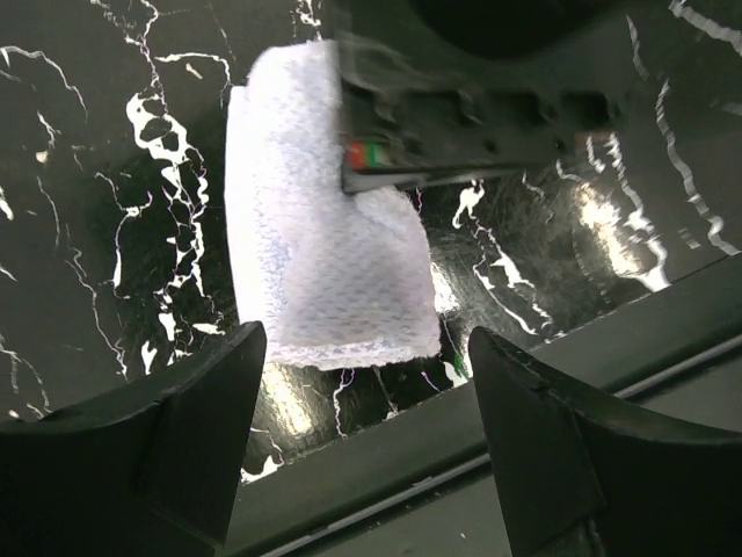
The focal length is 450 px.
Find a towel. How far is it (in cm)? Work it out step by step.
Position in the image: (331, 266)
Opposite edges: (299, 45), (346, 367)
Span in pixels = √((346 - 299)² + (367 - 45)²) = 325 px
Physical span ≈ 12.3 cm
Distance = focal length · physical span / span in pixels = 450 · 12.3 / 325 = 17.0 cm
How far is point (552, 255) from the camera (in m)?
0.217
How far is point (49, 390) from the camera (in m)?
0.228
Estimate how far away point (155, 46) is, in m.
0.231
